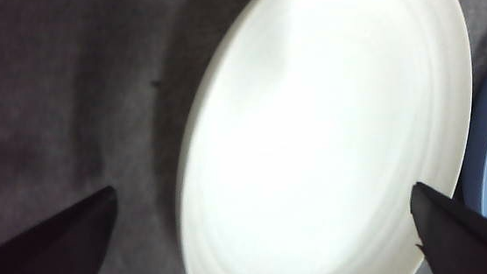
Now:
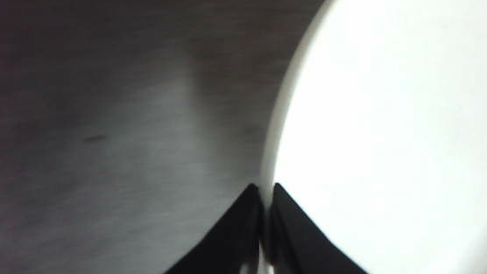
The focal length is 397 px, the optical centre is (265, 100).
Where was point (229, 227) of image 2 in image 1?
on the gripper
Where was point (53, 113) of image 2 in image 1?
[125, 47]
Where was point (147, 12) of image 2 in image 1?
out of view
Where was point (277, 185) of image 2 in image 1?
on the gripper
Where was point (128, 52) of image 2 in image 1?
out of view
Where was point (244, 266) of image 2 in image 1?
on the gripper
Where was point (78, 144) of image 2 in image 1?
[144, 85]
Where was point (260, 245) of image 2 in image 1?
on the gripper
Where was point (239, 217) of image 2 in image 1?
on the gripper
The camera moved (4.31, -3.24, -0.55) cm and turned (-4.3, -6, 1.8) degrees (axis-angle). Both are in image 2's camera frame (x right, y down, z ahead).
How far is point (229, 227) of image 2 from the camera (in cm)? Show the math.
Same point in image 1: it moves with the camera, so can't triangulate
Depth by eye ≈ 9.4 cm
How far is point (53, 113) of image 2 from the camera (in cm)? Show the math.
Same point in image 1: (125, 47)
Lens distortion: small
Corrected for the turn = (125, 47) rotated by (4.3, 6, -1.8) degrees = (167, 22)
Shift in x = 167 − 53 = 114 px
Pixels from centre = 167 − 265 = -98 px
Depth = (focal length × move right − pixels from centre × move ahead) ÷ shift = (397 × 4.31 − (-98) × (-0.55)) ÷ 114 = (1711.07 − 53.9) ÷ 114 = 1657.17 ÷ 114 = 14.5 cm
